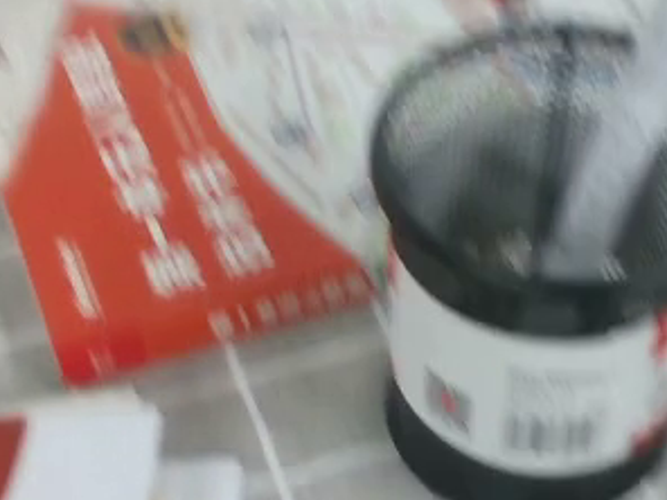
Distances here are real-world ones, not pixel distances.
Pixel [300, 363] lies at a distance from pixel [248, 251] of about 39 millimeters.
The photo places pixel [602, 375] at a depth of 323 millimeters.
A straight line from pixel [98, 282] to pixel [476, 458] would be 131 millimeters long.
The real-world distance between pixel [602, 375] and pixel [233, 199] is approximately 153 millimeters.
Checking pixel [476, 458] against pixel [233, 199], the farther from the camera turns out to be pixel [233, 199].
The photo places pixel [98, 282] at a depth of 412 millimeters.
Pixel [300, 363] sits 409 millimeters from the camera.
